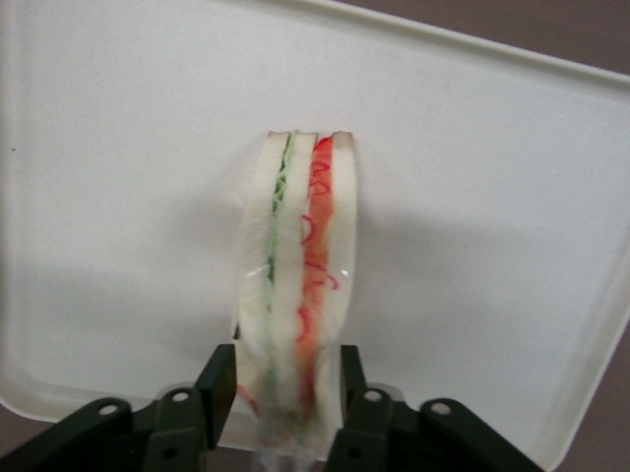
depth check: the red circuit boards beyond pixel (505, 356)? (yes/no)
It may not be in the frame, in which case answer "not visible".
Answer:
not visible
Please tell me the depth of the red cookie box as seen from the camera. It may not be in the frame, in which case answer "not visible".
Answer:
not visible
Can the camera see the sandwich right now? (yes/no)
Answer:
Yes
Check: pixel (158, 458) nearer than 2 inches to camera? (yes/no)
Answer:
No
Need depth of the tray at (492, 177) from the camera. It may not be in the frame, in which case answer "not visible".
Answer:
Its depth is about 8.5 inches.
